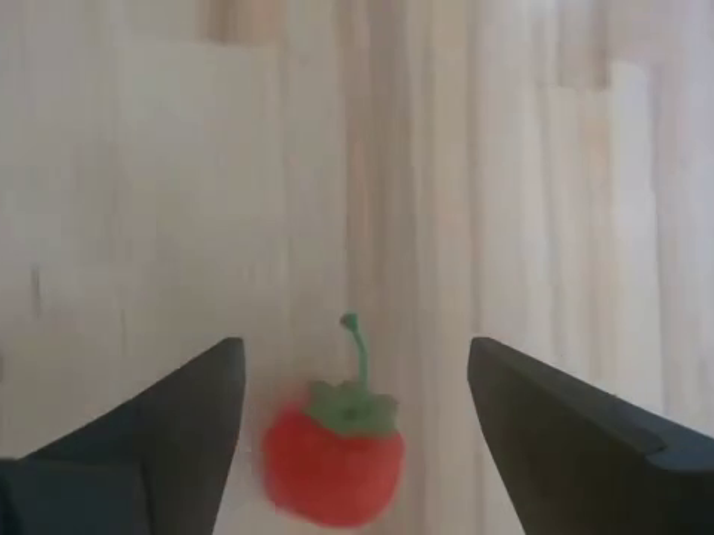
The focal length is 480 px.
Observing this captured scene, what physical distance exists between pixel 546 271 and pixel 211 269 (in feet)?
0.414

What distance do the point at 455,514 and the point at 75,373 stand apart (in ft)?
0.458

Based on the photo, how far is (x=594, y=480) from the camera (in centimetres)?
6.9

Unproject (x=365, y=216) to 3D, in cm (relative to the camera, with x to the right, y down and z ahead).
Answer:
(0.2, -1.7, 16.1)

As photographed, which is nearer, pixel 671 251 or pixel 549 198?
pixel 549 198

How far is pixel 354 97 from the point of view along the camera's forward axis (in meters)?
0.159

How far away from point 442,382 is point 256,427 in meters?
0.068

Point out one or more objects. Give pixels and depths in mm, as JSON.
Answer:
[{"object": "green stalk", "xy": [362, 360], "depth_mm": 162}]

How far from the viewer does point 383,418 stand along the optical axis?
0.160 m

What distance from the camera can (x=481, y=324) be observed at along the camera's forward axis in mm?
180

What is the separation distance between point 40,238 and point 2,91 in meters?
0.040

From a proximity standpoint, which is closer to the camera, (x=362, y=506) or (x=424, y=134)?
(x=362, y=506)

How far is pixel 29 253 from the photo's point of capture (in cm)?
12.3

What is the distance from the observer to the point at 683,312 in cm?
22.0

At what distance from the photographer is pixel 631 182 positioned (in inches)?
8.13

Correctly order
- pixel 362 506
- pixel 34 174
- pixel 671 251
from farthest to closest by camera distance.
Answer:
pixel 671 251, pixel 362 506, pixel 34 174

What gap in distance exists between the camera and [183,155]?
13.8 cm

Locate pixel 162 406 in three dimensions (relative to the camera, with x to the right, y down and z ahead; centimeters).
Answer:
(-2.8, 2.0, 6.8)
